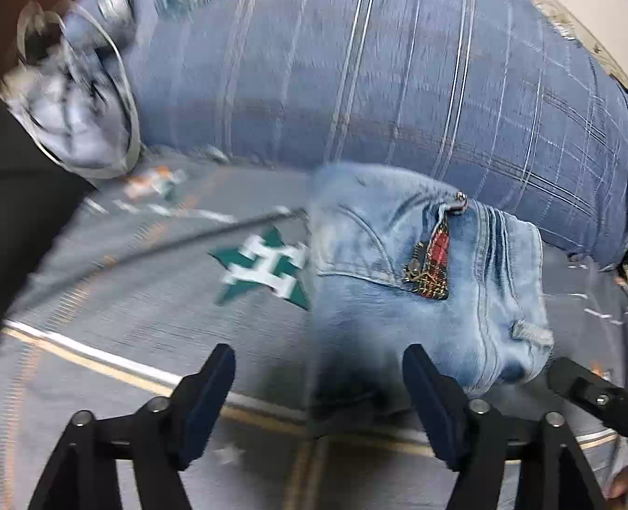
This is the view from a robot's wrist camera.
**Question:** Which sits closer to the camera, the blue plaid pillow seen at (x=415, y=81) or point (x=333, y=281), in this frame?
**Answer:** Point (x=333, y=281) sits closer.

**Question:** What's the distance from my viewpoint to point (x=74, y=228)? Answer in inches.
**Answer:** It's about 9.0 in away.

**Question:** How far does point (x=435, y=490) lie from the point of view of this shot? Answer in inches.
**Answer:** It's roughly 5.0 in from the lens.

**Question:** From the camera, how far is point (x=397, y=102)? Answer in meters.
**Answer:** Maybe 0.313 m.

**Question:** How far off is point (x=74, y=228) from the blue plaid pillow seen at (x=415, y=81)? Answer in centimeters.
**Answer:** About 43.2 cm apart.

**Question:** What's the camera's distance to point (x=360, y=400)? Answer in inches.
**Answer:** 5.0 in.

